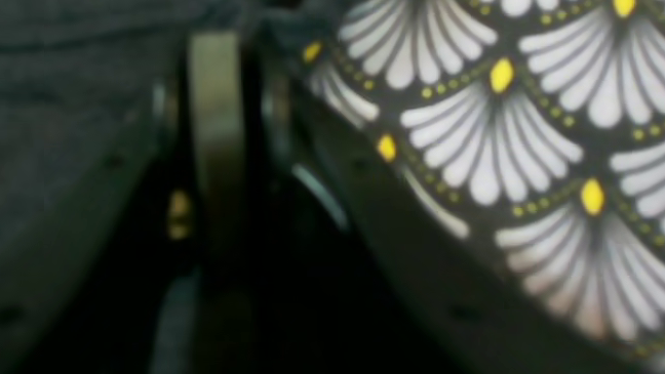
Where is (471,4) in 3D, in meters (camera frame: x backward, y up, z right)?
(-0.116, 0.037, 0.028)

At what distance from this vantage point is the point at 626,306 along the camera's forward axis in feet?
0.357

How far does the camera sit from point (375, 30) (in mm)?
116

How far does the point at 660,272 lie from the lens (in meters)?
0.110

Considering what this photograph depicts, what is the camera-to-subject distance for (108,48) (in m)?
0.112

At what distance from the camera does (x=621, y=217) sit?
0.363 feet

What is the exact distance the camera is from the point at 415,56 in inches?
4.52

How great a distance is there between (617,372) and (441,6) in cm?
7.8

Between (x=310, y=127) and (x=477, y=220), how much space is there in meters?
0.038

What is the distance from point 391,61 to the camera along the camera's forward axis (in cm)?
11.5

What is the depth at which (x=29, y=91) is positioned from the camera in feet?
0.368

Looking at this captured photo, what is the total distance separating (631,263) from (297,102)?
0.065m

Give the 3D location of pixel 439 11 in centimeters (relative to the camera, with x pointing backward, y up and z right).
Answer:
(-11.6, 3.6, 2.1)

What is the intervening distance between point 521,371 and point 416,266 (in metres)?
0.016

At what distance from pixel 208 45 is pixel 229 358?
0.059m

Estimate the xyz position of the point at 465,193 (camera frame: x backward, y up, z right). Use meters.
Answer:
(-0.111, -0.001, 0.024)

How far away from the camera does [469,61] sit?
11.4cm

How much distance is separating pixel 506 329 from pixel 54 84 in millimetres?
99
